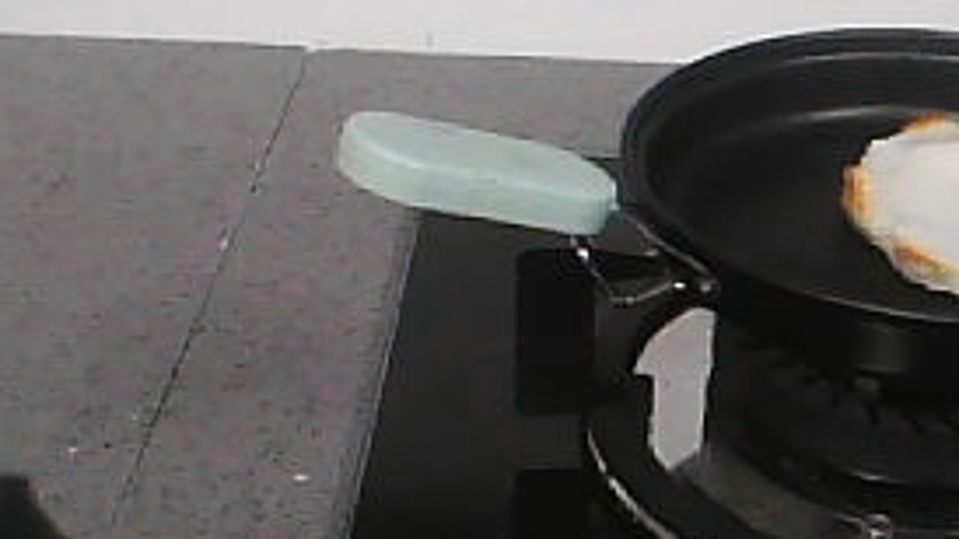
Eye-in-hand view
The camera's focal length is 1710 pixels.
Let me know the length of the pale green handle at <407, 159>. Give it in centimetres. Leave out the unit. 6.2
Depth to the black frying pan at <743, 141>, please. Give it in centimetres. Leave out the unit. 49.2
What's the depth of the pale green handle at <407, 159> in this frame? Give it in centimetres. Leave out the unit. 36.2
